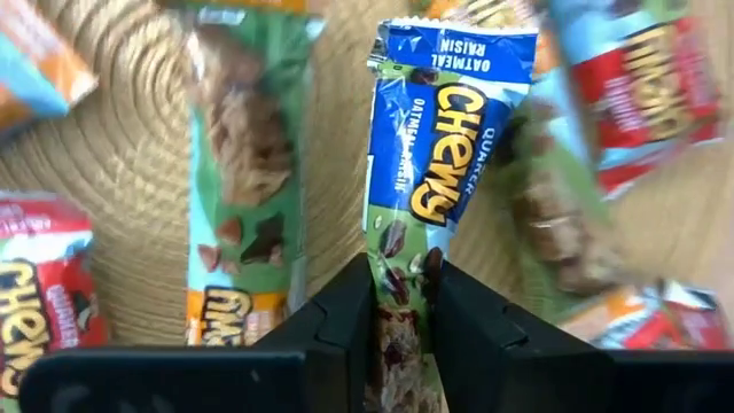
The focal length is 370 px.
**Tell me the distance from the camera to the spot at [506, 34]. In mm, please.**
It's roughly 81 mm from the lens.

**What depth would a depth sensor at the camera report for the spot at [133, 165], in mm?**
112 mm from the camera.

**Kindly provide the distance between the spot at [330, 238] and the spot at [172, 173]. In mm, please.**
I'd say 53 mm.

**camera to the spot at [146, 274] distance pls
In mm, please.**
The depth is 117 mm.

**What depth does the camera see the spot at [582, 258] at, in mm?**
The camera is 124 mm from the spot at [582, 258].

